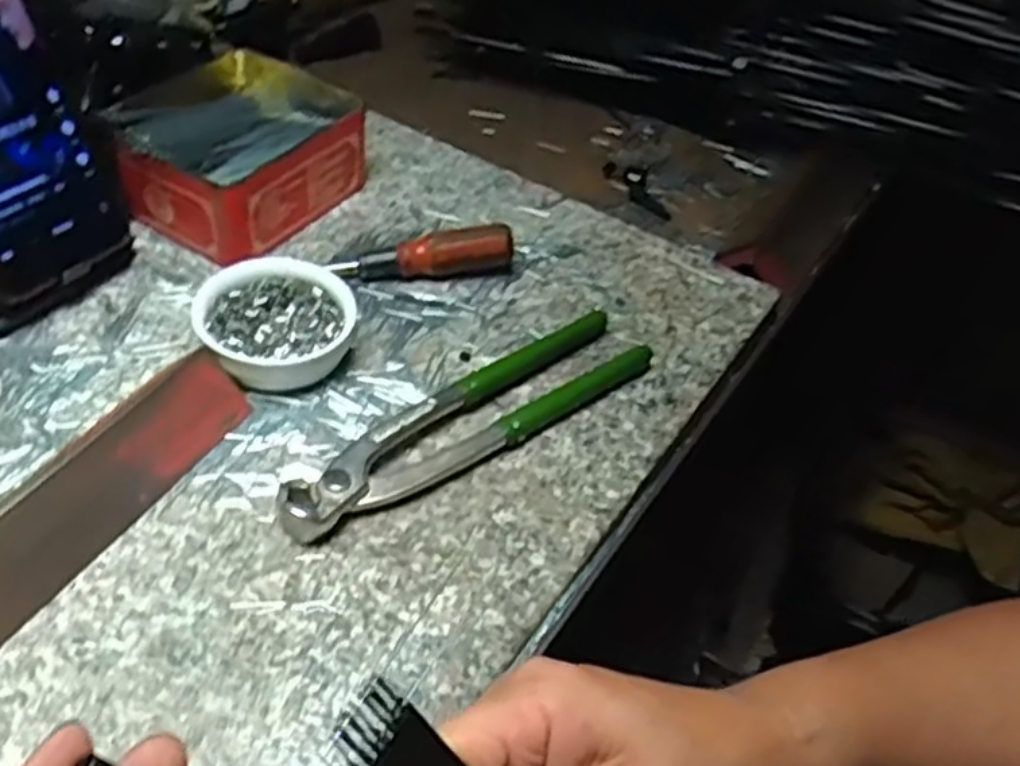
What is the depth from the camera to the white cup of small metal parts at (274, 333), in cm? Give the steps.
Edge pixels: (190, 324), (357, 324)
Physical span across the view ≈ 7.8 cm
Span in the image = 357 - 190 = 167 px
Focal length ≈ 900 px
Distance from the camera = focal length · physical span / span in the image = 900 · 7.8 / 167 = 42.0 cm
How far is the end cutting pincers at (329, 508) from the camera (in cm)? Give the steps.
Edge pixels: (293, 539), (641, 346)
Physical span across the view ≈ 17.7 cm
Span in the image = √((641 - 293)² + (539 - 346)²) = 398 px
Distance from the camera = focal length · physical span / span in the image = 900 · 17.7 / 398 = 40.0 cm
